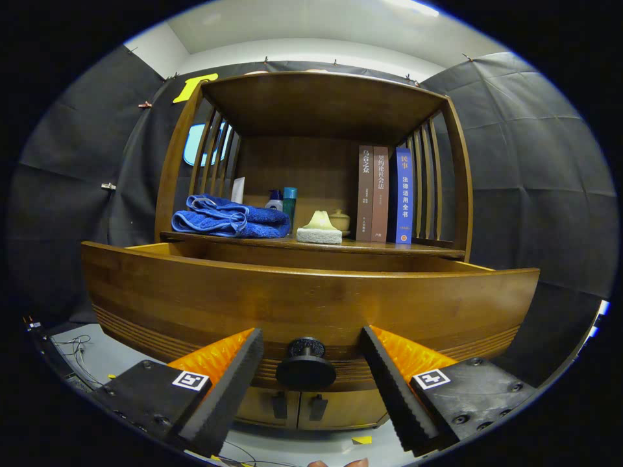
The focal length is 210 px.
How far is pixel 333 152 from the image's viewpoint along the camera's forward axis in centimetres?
63.6

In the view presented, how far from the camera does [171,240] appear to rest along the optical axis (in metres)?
0.30

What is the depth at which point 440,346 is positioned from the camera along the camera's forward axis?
13.9cm

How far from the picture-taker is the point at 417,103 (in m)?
0.34

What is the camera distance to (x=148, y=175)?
0.87 meters

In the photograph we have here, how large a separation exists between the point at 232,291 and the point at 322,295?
0.203 ft

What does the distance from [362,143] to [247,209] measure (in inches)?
20.08

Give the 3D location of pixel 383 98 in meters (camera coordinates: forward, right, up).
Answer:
(0.357, 0.155, 0.346)

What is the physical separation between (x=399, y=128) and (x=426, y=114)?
116 mm

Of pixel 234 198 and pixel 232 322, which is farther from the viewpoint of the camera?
pixel 234 198

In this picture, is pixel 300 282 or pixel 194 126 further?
pixel 194 126

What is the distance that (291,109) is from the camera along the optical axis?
448mm

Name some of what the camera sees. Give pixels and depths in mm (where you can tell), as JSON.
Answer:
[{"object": "knob", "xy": [305, 364]}, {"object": "folded blue towel", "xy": [232, 219]}, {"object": "tabletop", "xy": [348, 246], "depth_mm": 294}, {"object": "small teal bottle", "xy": [289, 202], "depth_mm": 554}, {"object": "pale sponge-like block", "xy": [319, 232], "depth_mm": 312}]

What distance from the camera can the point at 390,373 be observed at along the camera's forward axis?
0.07 m

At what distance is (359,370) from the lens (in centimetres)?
13.6

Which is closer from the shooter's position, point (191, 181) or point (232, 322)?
point (232, 322)

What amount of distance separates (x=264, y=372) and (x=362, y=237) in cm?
39.8

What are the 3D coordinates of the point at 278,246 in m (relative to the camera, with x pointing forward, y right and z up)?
(0.296, -0.047, -0.020)
